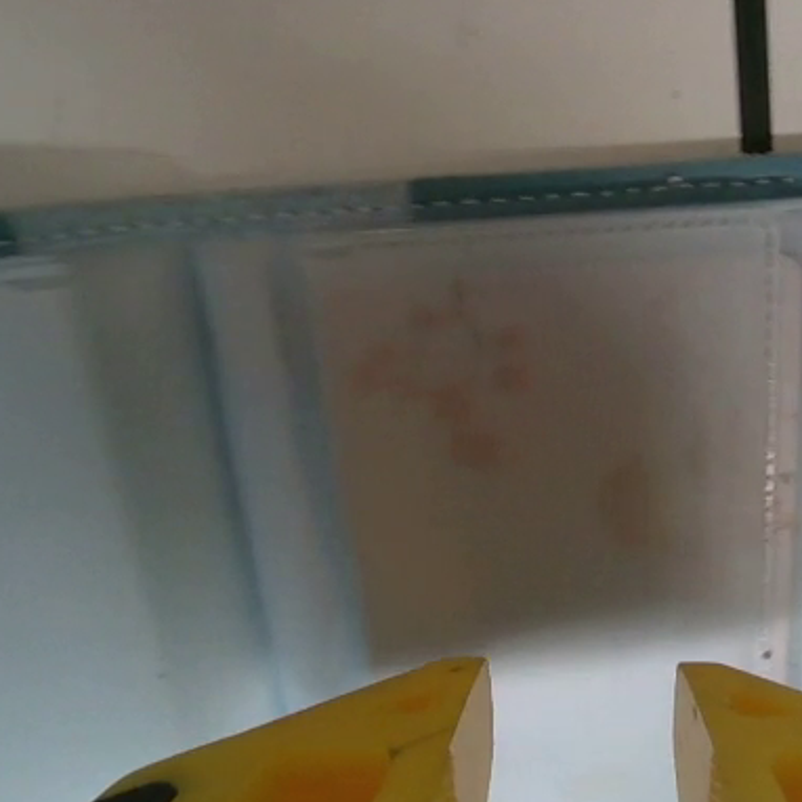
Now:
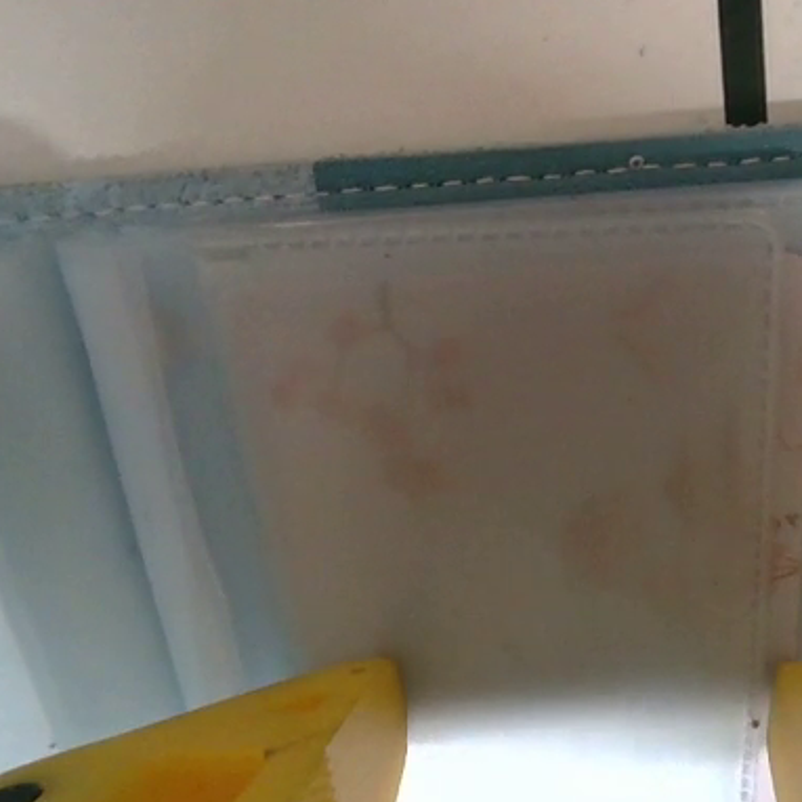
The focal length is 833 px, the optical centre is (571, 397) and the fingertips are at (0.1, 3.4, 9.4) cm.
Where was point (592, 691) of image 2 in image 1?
[633, 629]
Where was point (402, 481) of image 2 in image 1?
[466, 453]
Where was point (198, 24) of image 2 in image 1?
[318, 71]
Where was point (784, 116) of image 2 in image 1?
[786, 146]
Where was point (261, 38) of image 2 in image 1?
[370, 81]
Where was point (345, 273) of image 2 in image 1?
[426, 270]
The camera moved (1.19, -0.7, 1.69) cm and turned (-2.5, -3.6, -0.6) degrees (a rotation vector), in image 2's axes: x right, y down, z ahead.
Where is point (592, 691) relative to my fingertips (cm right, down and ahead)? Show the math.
In image 1: (633, 629)
Lens distortion: small
Corrected for the turn = (633, 629) rotated by (2.5, 3.6, 0.6) degrees = (683, 593)
Shift in y = 593 - 691 = -98 px
Pixels from centre = 593 - 397 = 196 px
Depth = (focal length * move down - pixels from centre * move ahead) / shift = (833 * (-0.7) - 196 * 1.69) / (-98) = (-583.1 - 331.24) / (-98) = -914.34 / (-98) = 9.3 cm
Right of the camera = (x - centre x) * depth / focal length = (592 - 571) * 9.3 / 833 = 0.2 cm
Down from the camera = (y - centre y) * depth / focal length = (691 - 397) * 9.3 / 833 = 3.3 cm
From the fingertips = (right, down, depth) - fingertips = (0.2, 3.3, 9.3) - (0.1, 3.4, 9.4) = (0.1, -0.1, -0.1) cm
Between the fingers? yes
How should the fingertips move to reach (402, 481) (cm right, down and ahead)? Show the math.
In image 1: (466, 453)
Lens distortion: small
Corrected for the turn = (466, 453) rotated by (2.5, 3.6, 0.6) degrees = (519, 416)
Shift in x = 519 - 402 = 117 px
Pixels from centre = 519 - 571 = -52 px
Depth = (focal length * move right - pixels from centre * move ahead) / shift = (833 * 1.19 - (-52) * 1.69) / 117 = (991.27 - (-87.88)) / 117 = 1079.15 / 117 = 9.2 cm
Right of the camera = (x - centre x) * depth / focal length = (402 - 571) * 9.2 / 833 = -1.9 cm
Down from the camera = (y - centre y) * depth / focal length = (481 - 397) * 9.2 / 833 = 0.9 cm
From the fingertips = (right, down, depth) - fingertips = (-1.9, 0.9, 9.2) - (0.1, 3.4, 9.4) = (-2.0, -2.5, -0.2) cm
Between the fingers? no
